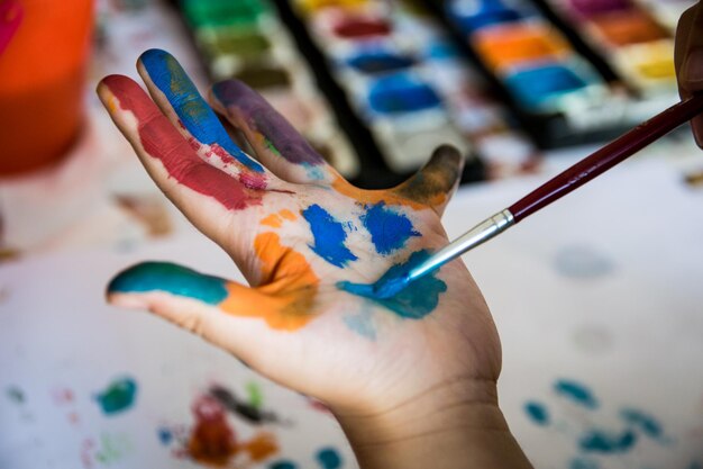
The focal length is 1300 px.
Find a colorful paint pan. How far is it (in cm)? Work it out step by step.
Pixel: (519, 44)
Edge pixels: (474, 46), (567, 43)
Span in the image = sqrt((567 - 474)^2 + (46 - 43)^2) = 93 px
Real span: about 2.9 cm
Distance from the camera = focal length * real span / span in the image = 1300 * 2.9 / 93 = 40.5 cm
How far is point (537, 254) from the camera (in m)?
0.34
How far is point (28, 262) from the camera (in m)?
0.32
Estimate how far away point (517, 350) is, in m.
0.31
